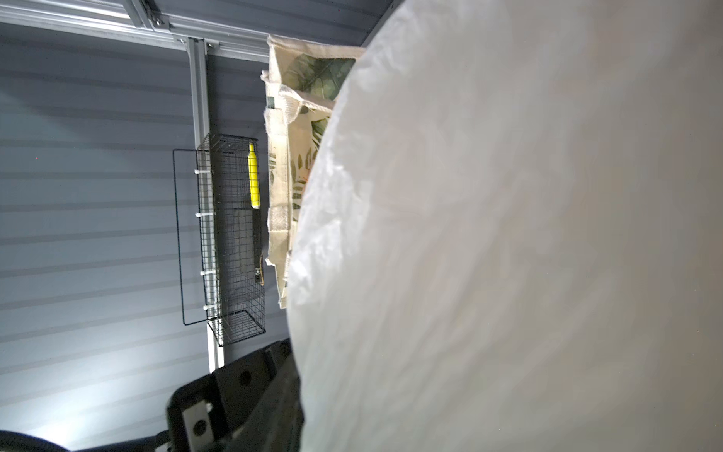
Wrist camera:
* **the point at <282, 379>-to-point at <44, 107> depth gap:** 0.38 metres
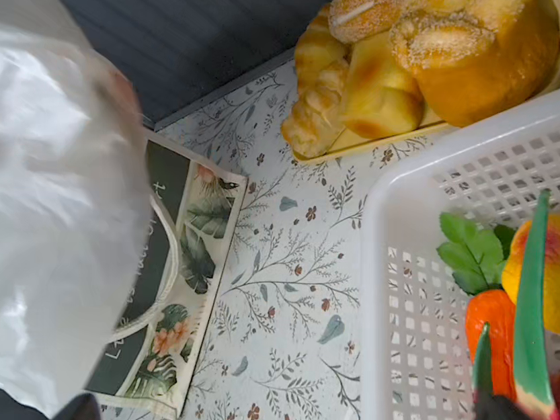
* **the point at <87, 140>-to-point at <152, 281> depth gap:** 0.30 metres
